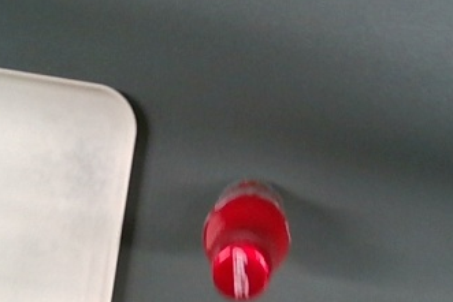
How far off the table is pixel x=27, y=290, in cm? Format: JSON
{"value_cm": 0.0}
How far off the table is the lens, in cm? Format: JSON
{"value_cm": 42.2}
